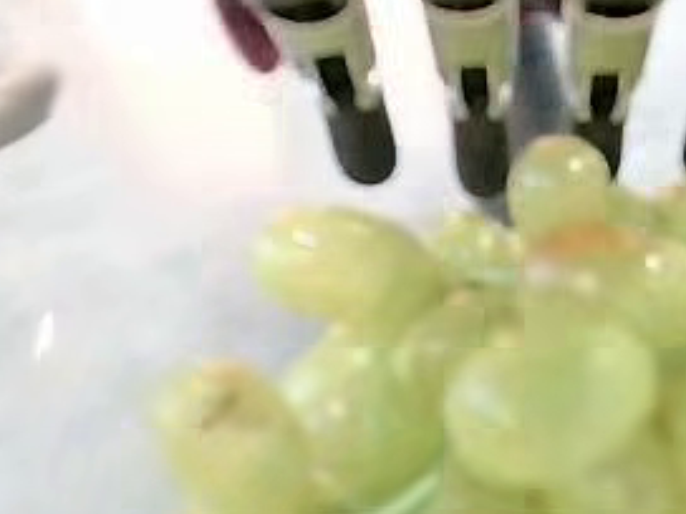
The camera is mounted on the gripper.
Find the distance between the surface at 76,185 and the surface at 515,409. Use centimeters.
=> 24.0 cm.
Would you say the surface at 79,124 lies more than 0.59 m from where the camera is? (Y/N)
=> N.
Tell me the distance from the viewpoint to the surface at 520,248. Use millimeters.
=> 125 mm.
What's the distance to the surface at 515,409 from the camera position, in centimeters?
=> 9.6 cm.
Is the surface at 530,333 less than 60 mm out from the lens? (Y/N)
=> N.
